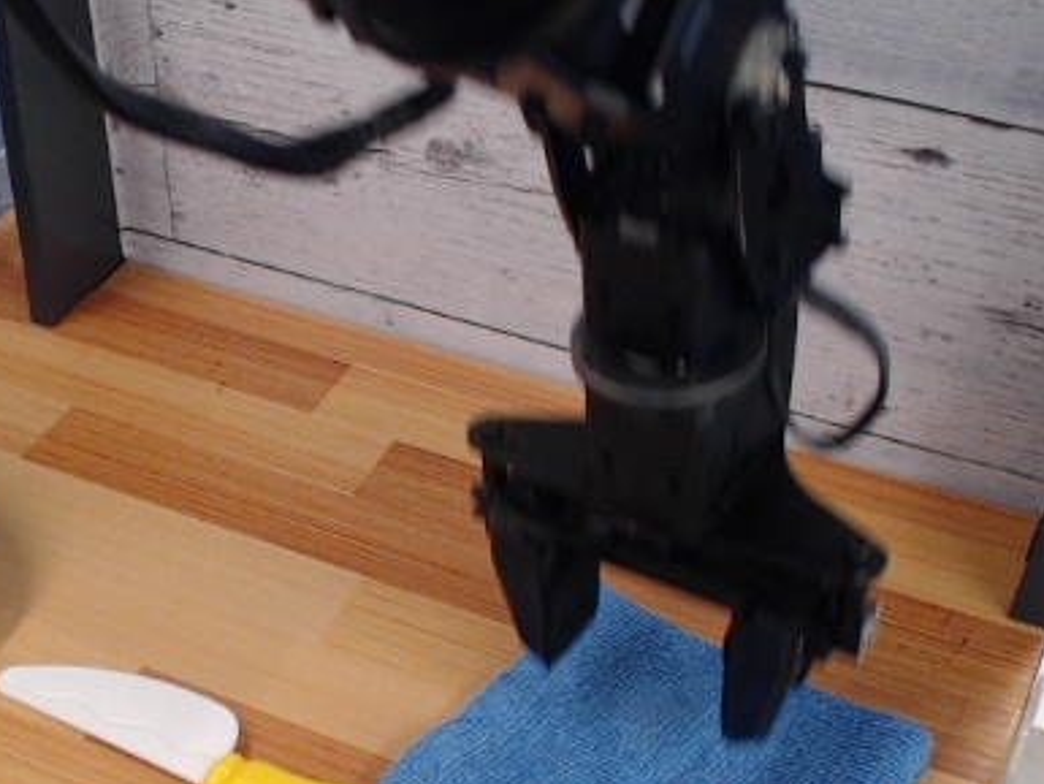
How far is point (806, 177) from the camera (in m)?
0.312
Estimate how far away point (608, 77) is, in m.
0.261
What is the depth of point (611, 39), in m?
0.257
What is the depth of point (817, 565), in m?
0.357
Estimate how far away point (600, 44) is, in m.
0.255
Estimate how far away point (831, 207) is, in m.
0.328
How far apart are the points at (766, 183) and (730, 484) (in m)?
0.086
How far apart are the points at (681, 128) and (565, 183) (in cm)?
5.3
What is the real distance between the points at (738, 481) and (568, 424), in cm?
4.6
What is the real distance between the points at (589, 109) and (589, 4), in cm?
1.9
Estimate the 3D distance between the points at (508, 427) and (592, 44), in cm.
15.2
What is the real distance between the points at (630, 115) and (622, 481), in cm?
11.9
